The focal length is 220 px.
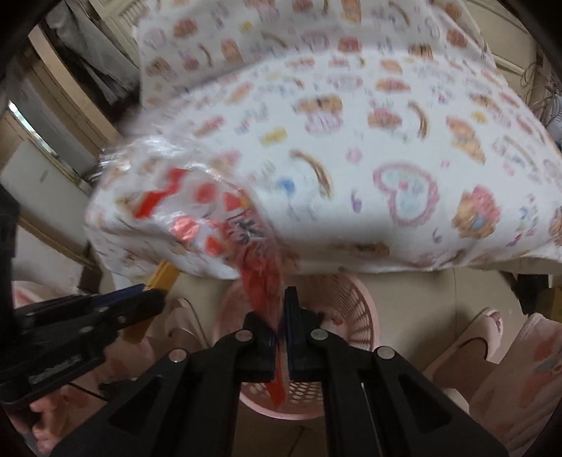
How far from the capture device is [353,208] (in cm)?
9.4

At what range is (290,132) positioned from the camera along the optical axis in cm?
12.8

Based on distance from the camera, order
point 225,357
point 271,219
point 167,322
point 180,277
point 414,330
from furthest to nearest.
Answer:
point 180,277, point 167,322, point 414,330, point 271,219, point 225,357

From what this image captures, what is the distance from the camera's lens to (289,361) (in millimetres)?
71

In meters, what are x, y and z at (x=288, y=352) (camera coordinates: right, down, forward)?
(0.003, 0.045, 0.075)

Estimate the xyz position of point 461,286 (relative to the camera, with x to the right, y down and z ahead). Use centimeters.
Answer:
(44.5, 12.0, 37.5)

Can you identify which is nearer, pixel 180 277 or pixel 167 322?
pixel 167 322

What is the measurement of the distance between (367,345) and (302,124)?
28.4 cm

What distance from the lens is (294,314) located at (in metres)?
0.094

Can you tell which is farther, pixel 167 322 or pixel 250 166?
pixel 167 322

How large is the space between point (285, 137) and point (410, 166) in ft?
0.255

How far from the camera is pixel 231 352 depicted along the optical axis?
0.068m

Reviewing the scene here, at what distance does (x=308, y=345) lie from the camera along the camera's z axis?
0.076 metres

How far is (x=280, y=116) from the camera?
0.142m

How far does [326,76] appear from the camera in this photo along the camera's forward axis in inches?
6.28

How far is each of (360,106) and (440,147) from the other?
6.4cm

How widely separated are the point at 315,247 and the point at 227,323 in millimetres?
255

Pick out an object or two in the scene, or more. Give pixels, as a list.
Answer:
- pink perforated plastic basket [354,316]
- red-and-clear plastic wrapper [224,218]
